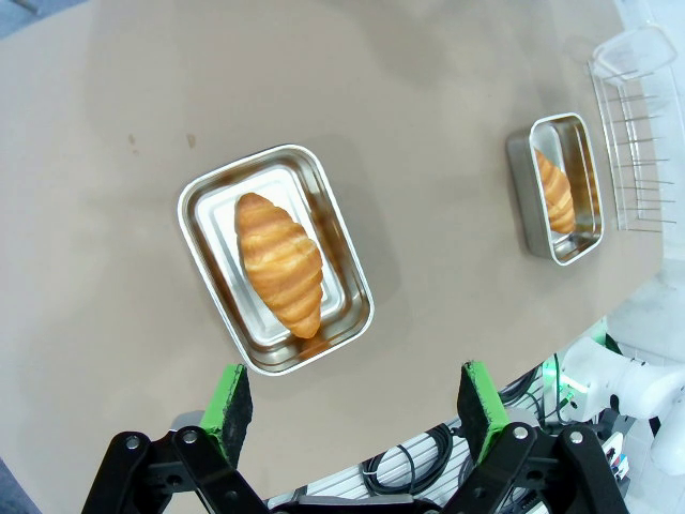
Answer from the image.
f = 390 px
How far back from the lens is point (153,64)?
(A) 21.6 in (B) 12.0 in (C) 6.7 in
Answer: (B) 12.0 in
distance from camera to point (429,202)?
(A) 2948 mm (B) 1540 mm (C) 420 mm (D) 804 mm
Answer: (C) 420 mm
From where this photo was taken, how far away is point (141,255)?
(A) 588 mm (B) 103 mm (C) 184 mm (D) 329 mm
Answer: (D) 329 mm
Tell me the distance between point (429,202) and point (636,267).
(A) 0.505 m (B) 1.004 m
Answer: (A) 0.505 m
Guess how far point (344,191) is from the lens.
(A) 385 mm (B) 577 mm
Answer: (A) 385 mm
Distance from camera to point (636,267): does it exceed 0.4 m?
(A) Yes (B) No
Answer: (A) Yes
